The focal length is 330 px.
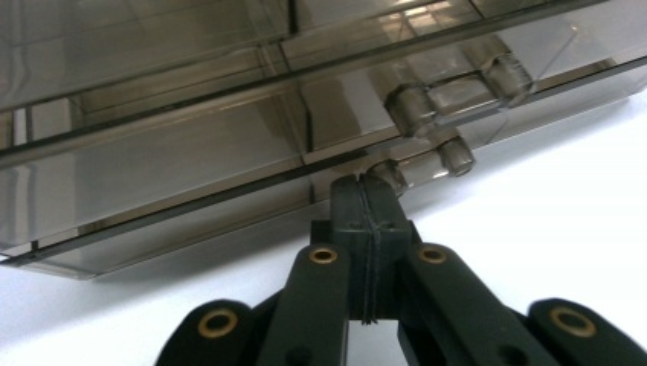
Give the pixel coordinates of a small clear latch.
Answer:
(428,160)

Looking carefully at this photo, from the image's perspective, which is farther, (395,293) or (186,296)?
(186,296)

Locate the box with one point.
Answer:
(189,115)

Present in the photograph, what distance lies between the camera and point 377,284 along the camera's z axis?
7.5 cm

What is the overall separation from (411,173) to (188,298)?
0.273 ft

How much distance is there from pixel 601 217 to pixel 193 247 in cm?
15.2

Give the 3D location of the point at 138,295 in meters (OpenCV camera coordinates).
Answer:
(-0.062, 0.038, 0.111)

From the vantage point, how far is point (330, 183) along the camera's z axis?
9.8cm

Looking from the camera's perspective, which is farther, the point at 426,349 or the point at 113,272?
the point at 113,272

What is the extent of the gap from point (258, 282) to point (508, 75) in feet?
0.315

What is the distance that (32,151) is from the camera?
0.050m

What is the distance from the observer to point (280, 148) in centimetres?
7.2

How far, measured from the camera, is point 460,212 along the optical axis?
0.408 ft

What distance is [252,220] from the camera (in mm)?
110

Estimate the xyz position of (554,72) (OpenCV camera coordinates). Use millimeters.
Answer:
(60, -29, 86)

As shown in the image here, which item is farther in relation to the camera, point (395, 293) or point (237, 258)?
point (237, 258)

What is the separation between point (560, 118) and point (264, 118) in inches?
5.34

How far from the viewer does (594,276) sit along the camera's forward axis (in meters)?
0.116

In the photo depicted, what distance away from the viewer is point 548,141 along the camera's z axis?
13.7 centimetres
